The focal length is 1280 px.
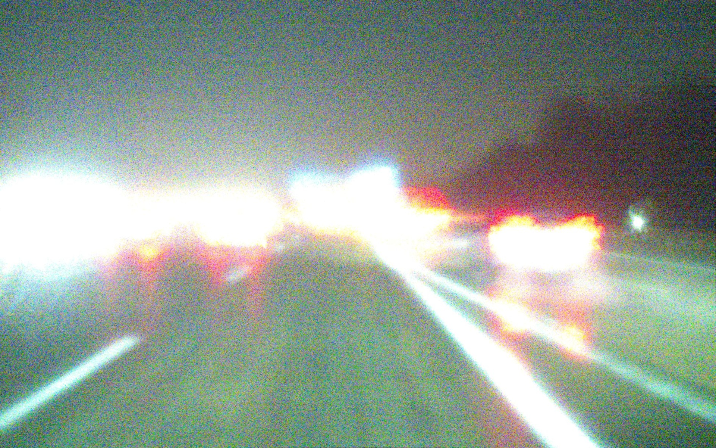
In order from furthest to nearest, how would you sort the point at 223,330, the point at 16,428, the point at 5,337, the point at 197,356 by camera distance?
the point at 223,330 > the point at 5,337 > the point at 197,356 > the point at 16,428

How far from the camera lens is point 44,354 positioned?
1234 centimetres

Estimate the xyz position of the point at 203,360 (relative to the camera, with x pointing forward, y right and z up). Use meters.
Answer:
(12.01, -1.43, -1.32)

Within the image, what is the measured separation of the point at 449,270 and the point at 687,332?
41.0ft

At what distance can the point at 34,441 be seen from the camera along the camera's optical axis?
8.05m

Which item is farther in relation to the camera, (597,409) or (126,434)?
(597,409)

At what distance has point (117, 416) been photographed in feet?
29.7

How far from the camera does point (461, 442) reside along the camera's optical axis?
314 inches

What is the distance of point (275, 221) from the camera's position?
42.3m

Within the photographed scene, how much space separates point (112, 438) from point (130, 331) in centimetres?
581

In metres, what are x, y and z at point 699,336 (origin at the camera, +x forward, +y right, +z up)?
(14.79, 3.97, -1.34)

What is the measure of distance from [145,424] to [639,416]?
3470 mm

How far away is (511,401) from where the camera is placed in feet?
32.0

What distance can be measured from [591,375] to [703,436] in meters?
2.89

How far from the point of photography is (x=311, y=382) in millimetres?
10585

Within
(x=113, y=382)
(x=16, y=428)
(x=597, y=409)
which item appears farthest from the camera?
(x=113, y=382)

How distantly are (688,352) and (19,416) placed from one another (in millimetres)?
6891

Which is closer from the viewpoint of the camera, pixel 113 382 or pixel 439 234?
pixel 113 382

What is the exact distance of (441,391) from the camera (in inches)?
396

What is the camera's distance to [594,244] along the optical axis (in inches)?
935

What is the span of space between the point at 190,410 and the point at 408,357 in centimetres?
350

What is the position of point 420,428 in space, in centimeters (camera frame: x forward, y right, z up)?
(857, 43, -139)

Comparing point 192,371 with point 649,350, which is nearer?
point 192,371
